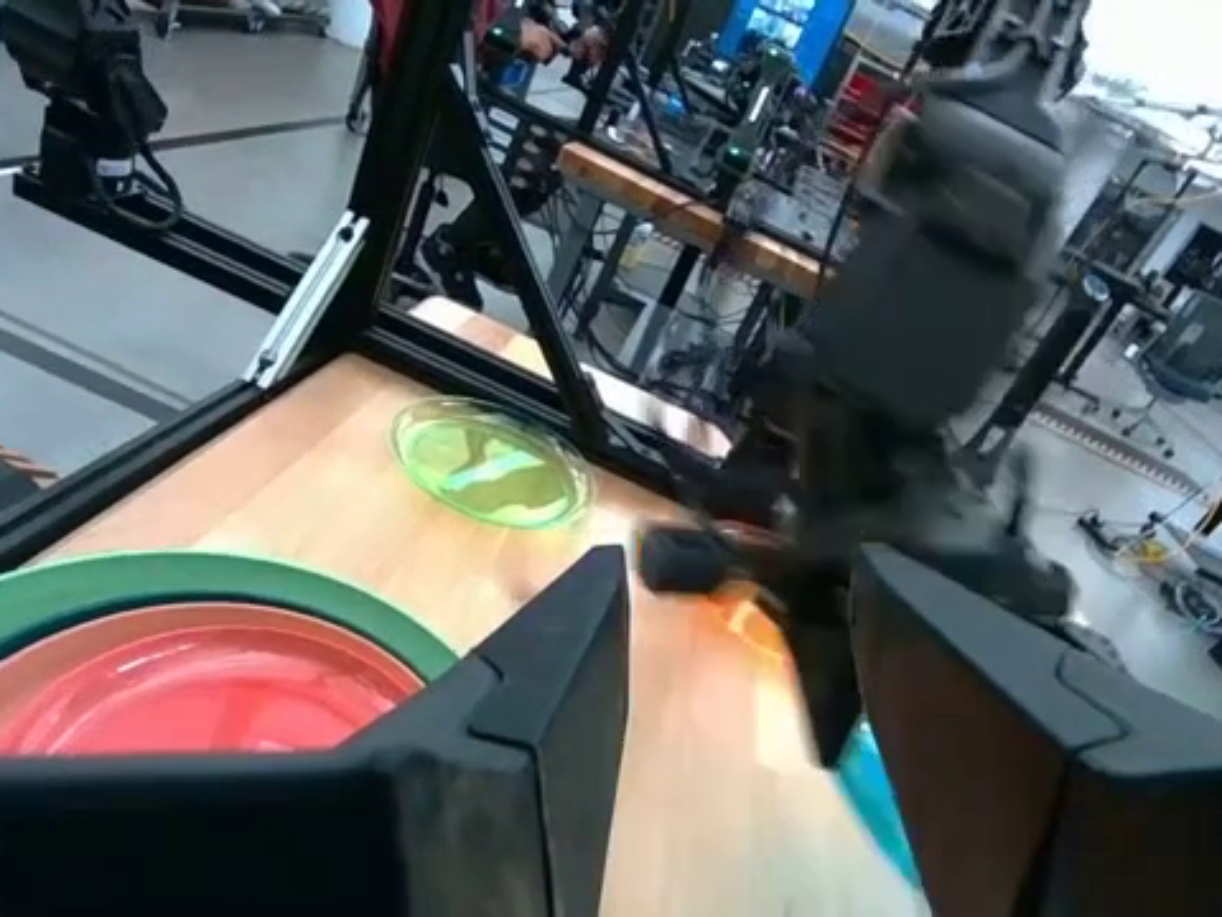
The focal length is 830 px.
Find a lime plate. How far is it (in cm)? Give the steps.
Position in the image: (490, 464)
Endpoints: (392, 422), (582, 510)
Size in pixels = √((582 − 392)² + (510 − 422)²) = 209 px
Real size ≈ 15.4 cm
Distance from the camera = focal length × real size / size in pixels = 830 × 15.4 / 209 = 61.2 cm
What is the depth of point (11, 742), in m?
0.28
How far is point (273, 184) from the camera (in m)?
3.21
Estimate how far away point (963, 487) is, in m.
0.29
